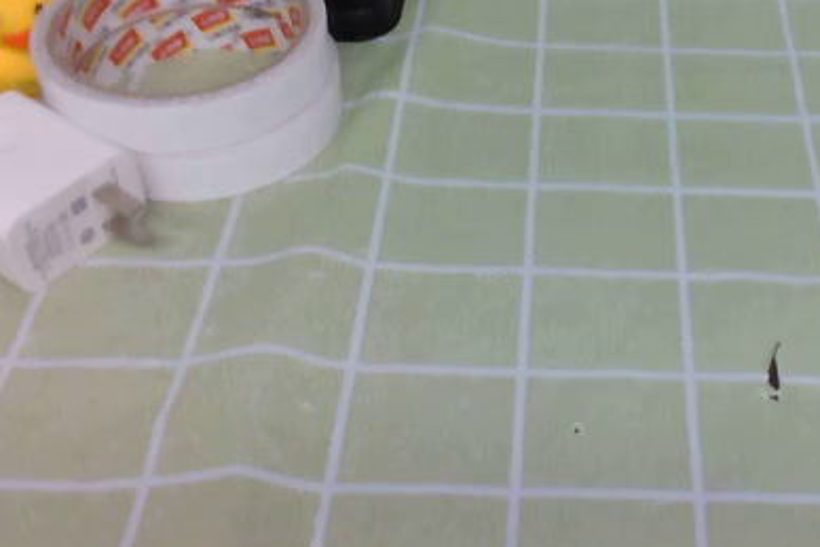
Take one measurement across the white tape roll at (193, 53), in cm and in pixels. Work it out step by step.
Physical size ≈ 8.6 cm
Edges: (53, 107), (330, 38)
Apparent size = √((330 - 53)² + (107 - 38)²) = 285 px
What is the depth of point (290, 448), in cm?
33.5
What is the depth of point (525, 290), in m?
0.380
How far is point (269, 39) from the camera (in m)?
0.459
